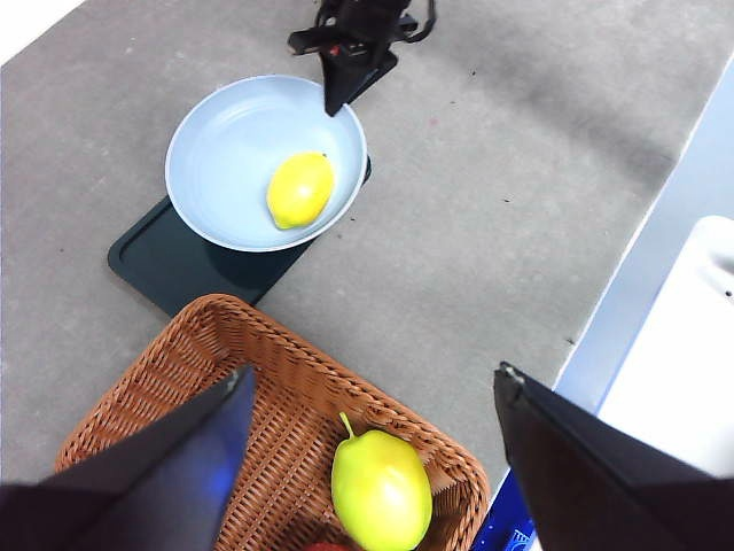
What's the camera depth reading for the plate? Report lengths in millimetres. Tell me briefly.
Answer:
The plate sits about 606mm away.
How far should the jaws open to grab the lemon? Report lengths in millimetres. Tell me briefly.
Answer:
roughly 72mm
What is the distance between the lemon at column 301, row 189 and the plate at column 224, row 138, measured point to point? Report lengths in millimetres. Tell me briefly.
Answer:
The distance is about 152mm.
